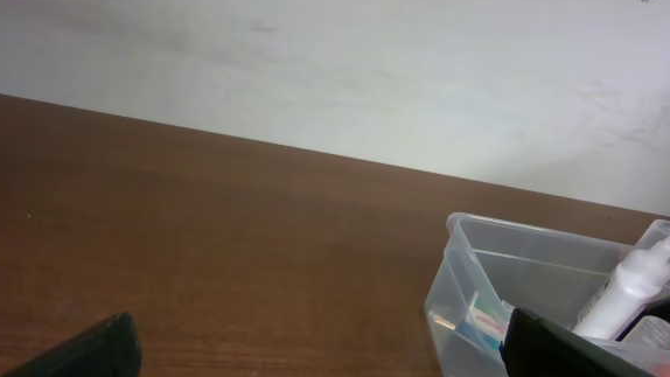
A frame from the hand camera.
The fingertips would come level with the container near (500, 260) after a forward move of 217 millimetres.
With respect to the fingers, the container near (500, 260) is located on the right.
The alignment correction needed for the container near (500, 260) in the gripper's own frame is 161 millimetres right and 134 millimetres down.
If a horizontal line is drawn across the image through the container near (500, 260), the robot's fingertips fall below it.
